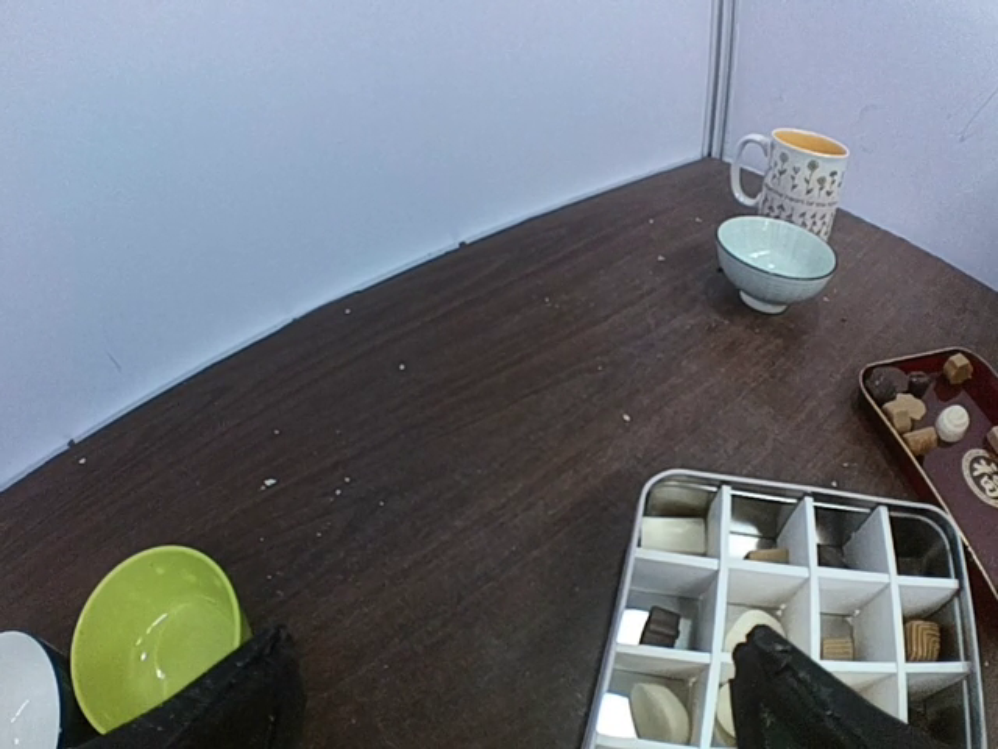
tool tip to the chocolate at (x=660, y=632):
6.2 inches.
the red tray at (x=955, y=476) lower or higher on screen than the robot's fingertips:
Higher.
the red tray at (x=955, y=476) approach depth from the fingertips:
6.8 inches.
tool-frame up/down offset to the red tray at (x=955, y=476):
Down by 3.4 inches.
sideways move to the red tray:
Right by 12.5 inches.
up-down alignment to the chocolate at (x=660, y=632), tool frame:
Down by 4.2 inches.
